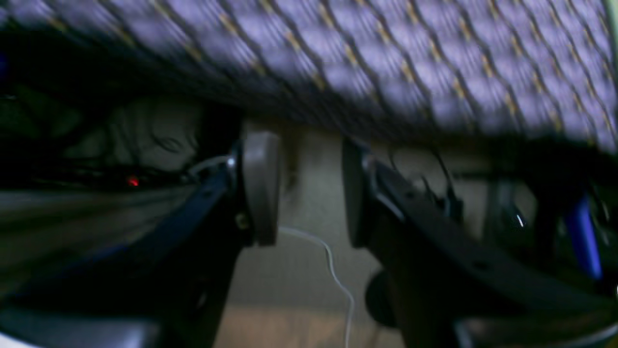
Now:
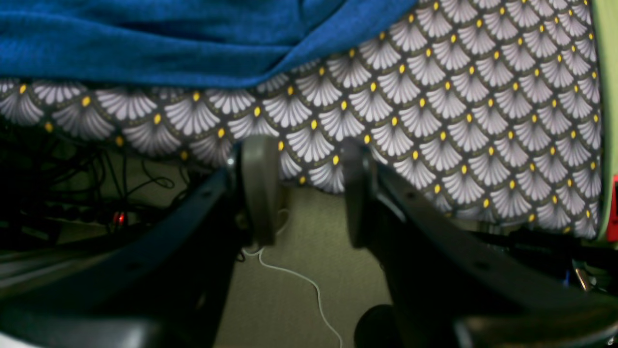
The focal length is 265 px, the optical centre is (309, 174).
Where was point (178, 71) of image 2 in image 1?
out of view
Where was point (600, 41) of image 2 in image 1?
out of view
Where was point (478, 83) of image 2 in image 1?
out of view
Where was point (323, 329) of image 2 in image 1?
[334, 286]
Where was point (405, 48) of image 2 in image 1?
out of view
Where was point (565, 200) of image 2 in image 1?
[587, 107]
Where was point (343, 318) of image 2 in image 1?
[353, 277]
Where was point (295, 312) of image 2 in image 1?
[306, 271]
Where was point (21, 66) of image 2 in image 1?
out of view
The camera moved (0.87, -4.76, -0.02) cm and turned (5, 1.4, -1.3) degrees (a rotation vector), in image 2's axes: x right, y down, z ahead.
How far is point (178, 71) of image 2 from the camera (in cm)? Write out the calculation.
In image 1: out of view, so can't triangulate
Depth ≈ 16.4 cm
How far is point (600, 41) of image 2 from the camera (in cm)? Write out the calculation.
In image 1: out of view, so can't triangulate
Depth ≈ 22.7 cm
